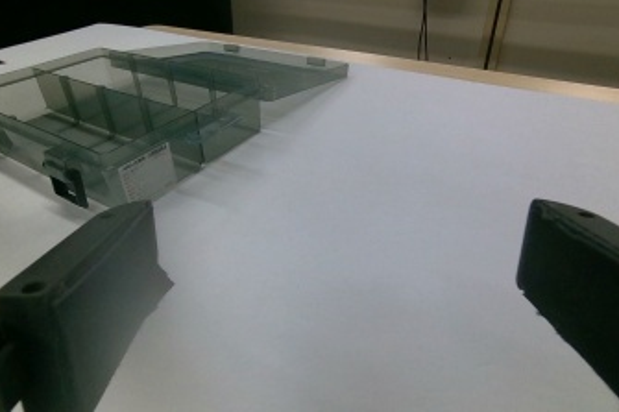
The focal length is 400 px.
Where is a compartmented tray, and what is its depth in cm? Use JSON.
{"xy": [117, 121], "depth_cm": 30.1}
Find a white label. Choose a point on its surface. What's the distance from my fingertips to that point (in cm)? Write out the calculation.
Where the fingertips would meet: pixel (334, 213), depth ≈ 11.2 cm
White label: pixel (146, 174), depth ≈ 22.7 cm
Ahead = object depth - fingertip depth = 22.7 - 11.2 = 11.5 cm
Right of the fingertips ≈ -9.7 cm
Down from the fingertips ≈ -1.5 cm
Straight-line distance = √(ahead² + right² + down²) = √(11.5² + (-9.7)² + (-1.5)²) = 15.1 cm
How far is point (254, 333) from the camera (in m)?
0.16
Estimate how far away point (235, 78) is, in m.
0.30
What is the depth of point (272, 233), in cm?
21.2
